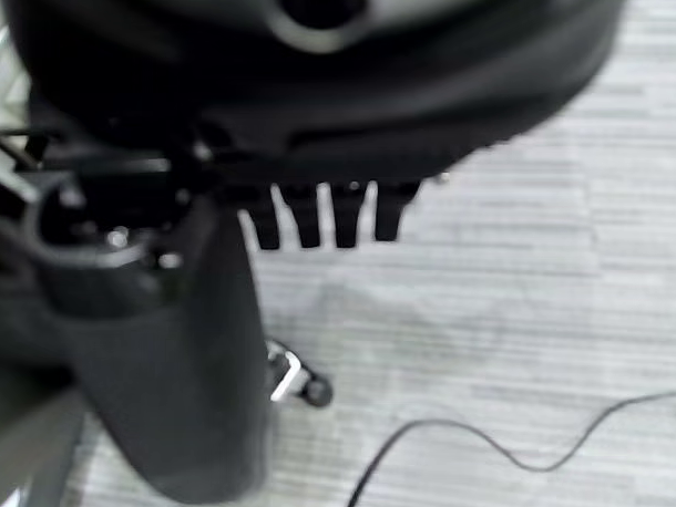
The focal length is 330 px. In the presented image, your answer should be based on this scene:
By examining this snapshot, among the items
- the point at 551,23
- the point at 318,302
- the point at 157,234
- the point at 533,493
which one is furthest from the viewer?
the point at 318,302

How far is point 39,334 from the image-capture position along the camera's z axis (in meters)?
0.122

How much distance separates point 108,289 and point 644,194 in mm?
880

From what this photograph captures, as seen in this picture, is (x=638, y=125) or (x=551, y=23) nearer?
(x=551, y=23)

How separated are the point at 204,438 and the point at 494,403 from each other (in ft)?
1.947

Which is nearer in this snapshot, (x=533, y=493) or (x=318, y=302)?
(x=533, y=493)

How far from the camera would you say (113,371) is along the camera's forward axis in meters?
0.075

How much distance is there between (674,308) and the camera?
22.09 inches

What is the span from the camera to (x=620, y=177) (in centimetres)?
67.1

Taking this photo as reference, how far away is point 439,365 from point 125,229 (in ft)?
2.024

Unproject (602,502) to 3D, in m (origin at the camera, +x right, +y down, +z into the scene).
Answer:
(0.401, 0.377, 0.482)

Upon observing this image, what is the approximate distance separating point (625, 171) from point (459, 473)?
2.196 ft

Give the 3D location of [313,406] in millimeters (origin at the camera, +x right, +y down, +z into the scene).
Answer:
(-47, 287, 617)

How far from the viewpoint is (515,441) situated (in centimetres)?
53.3

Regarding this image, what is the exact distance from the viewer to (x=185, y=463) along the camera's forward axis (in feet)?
0.322

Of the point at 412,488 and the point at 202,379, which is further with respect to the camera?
the point at 412,488

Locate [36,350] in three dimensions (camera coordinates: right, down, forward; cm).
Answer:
(-11.5, 3.7, 12.6)

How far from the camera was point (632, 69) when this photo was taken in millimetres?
765

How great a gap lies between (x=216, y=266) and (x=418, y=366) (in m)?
0.594

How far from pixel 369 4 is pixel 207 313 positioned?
67 millimetres

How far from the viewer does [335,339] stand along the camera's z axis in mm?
657

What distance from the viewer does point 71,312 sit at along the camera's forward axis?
6.5 centimetres

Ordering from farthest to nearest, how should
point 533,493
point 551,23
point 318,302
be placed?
point 318,302, point 533,493, point 551,23
